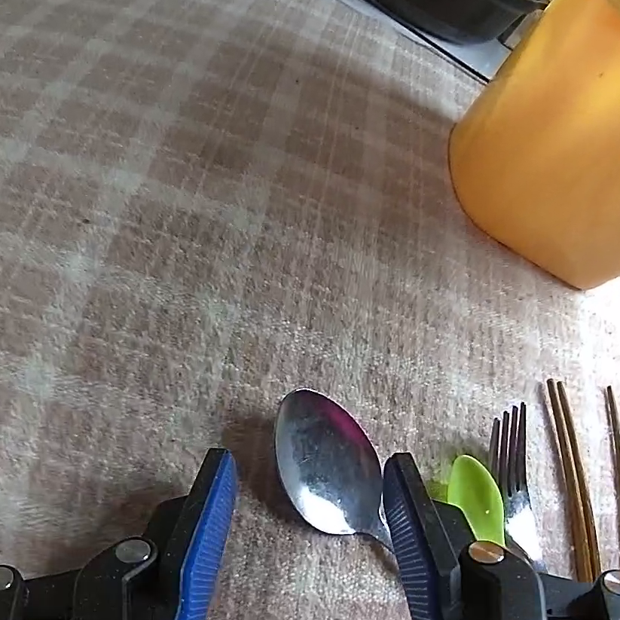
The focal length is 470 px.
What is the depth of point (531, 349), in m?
0.20
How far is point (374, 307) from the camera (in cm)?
17.5
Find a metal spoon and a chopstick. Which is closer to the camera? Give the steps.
Metal spoon: pixel (327, 460), depth: about 13.4 cm
Chopstick: pixel (612, 405), depth: about 21.7 cm
Comparison: 13.4 < 21.7
Closer to the camera: metal spoon
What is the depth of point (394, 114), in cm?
23.1
